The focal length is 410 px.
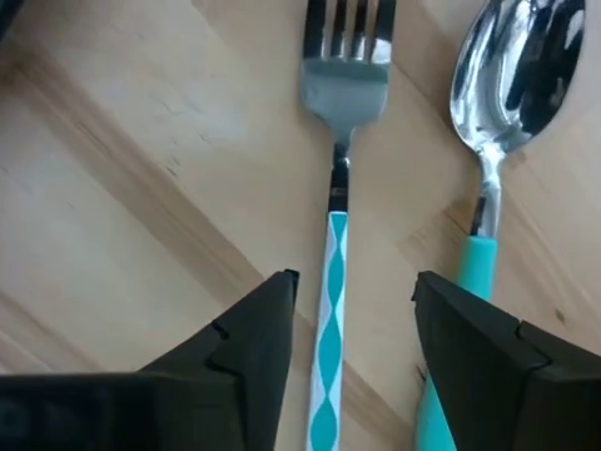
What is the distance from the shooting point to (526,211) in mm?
145

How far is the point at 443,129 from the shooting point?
5.38 inches

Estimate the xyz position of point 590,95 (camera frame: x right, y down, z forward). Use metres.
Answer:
(0.101, -0.045, 0.133)

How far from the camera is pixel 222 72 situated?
0.132 metres

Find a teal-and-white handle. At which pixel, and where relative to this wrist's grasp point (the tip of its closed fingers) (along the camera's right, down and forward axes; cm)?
(338,226), offset (-0.4, -1.8, 3.1)

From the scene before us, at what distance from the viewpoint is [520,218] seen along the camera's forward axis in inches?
5.72

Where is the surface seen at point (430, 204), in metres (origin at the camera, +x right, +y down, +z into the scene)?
(0.047, -0.007, 0.144)

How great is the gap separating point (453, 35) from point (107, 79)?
113 mm

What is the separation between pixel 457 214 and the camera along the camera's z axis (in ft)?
0.476

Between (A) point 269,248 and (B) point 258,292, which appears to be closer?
(B) point 258,292

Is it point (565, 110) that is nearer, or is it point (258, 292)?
point (258, 292)

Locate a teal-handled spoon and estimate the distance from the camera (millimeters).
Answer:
(496, 150), 132 millimeters

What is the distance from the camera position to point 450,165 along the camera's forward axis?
0.140 m

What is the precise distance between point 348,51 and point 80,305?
0.429ft

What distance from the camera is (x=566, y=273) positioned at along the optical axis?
15.2 centimetres

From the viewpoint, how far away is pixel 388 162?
0.458ft

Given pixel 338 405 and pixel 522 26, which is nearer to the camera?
pixel 522 26

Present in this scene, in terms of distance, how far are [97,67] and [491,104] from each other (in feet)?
0.411

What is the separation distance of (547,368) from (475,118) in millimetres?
93
